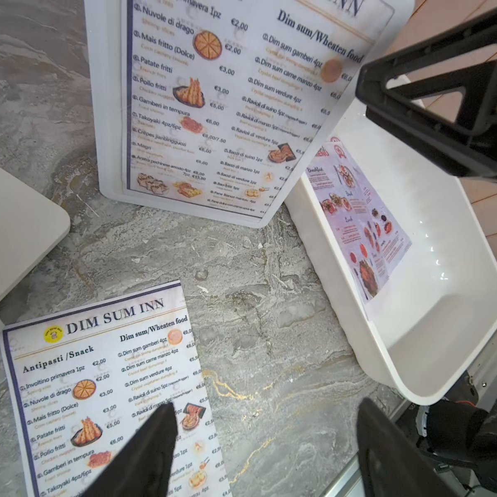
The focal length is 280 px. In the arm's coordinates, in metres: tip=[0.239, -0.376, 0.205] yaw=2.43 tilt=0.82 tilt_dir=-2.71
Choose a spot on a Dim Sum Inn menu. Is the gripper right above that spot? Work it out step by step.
Dim Sum Inn menu: at (219, 107)
Where the gripper would land: (184, 362)
Offset right in the image ≈ -0.008 m (measured in the arm's xy plane; from this camera angle, the point appears right of the landing spot)
Offset up in the image ≈ 0.158 m
Image right, in the arm's axes = (cos(yaw), sin(yaw)) = (cos(2.43), sin(2.43)) = (-0.757, 0.653)
Image up, in the arm's axes = (-sin(yaw), cos(yaw)) = (-0.653, -0.757)
Move = offset right × image right + offset up × image up = -0.008 × (-0.757, 0.653) + 0.158 × (-0.653, -0.757) = (-0.097, -0.125) m
Goal = tip + move = (0.239, -0.376) + (-0.097, -0.125) = (0.142, -0.501) m
Length of the move = √((-0.097)² + (-0.125)²) = 0.158 m
Lined up (within 0.02 m)? 0.158 ≥ 0.02, so no
